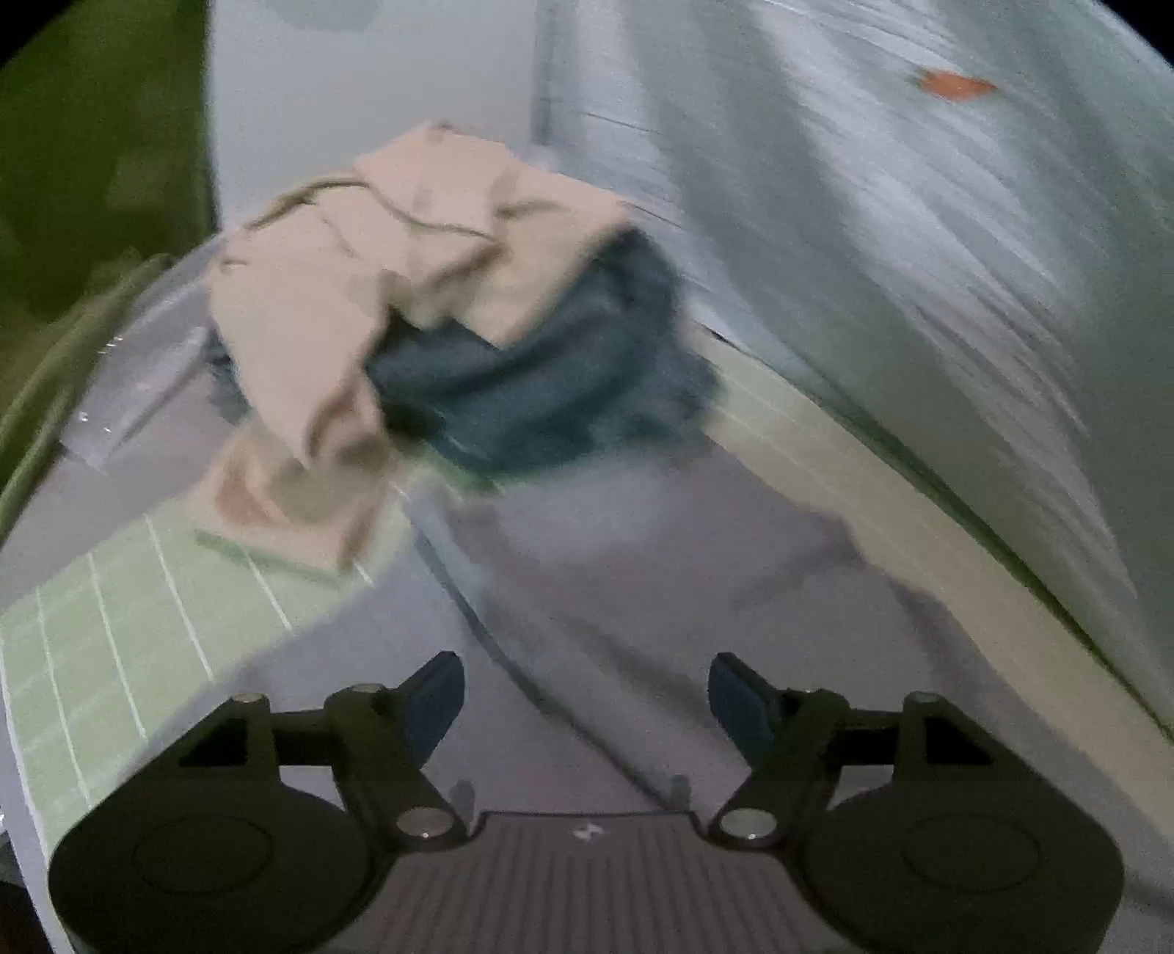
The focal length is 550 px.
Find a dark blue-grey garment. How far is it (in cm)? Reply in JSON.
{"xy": [605, 372], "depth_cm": 27.9}
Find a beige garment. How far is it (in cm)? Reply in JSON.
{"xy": [438, 227], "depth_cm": 25.1}
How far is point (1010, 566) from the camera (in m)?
0.326
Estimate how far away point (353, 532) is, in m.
0.249
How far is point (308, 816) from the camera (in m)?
0.056
